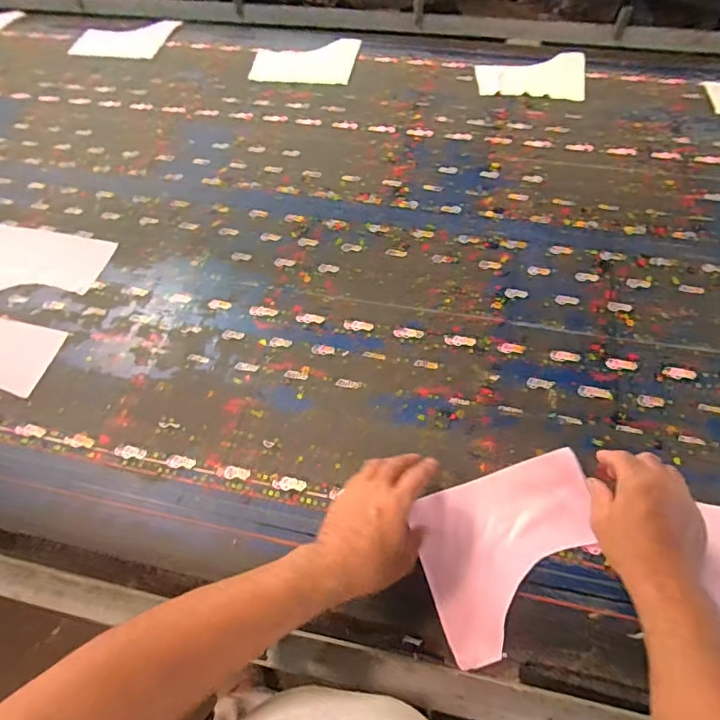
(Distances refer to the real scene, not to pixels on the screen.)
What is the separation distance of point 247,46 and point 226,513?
1176 millimetres

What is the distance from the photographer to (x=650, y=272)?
0.741 meters

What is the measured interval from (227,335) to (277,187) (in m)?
0.338

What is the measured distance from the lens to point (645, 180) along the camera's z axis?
854mm

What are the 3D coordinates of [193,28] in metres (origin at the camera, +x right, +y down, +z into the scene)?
(-0.456, -0.911, 1.282)

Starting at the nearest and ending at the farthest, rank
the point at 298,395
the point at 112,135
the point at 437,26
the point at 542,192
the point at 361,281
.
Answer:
1. the point at 298,395
2. the point at 361,281
3. the point at 542,192
4. the point at 112,135
5. the point at 437,26

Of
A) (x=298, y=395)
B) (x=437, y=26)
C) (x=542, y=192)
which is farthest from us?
(x=437, y=26)

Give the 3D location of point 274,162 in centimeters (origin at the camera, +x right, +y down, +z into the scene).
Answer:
(-17.1, -39.4, 93.3)

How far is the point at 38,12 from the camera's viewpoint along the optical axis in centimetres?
136.6

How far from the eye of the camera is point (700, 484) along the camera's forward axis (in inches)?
22.82

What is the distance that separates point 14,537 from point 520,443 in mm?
697

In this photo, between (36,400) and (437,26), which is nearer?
(36,400)

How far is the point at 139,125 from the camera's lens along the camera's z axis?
103.0cm

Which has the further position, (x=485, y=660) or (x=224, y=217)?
(x=224, y=217)

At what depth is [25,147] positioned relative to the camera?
1.011m

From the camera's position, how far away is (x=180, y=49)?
1219 millimetres

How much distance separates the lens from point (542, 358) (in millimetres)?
673

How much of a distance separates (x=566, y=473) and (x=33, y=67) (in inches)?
62.09

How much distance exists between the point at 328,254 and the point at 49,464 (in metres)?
0.517

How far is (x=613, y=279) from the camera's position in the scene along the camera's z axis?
2.420 feet

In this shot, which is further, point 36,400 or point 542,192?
point 542,192

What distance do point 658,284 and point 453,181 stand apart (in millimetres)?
389

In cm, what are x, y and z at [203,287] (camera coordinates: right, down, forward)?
(-26.2, -12.1, 78.1)
